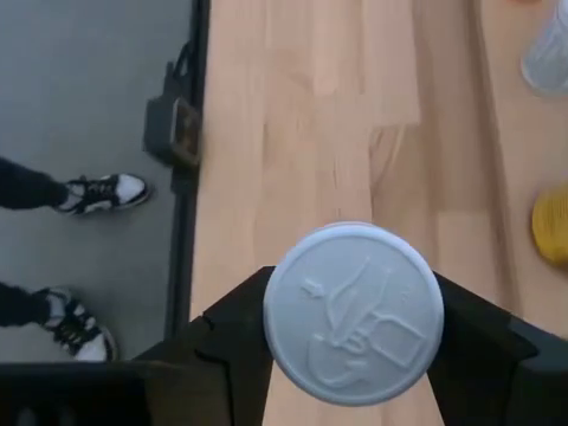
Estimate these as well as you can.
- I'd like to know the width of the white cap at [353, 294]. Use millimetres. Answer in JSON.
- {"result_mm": 37}
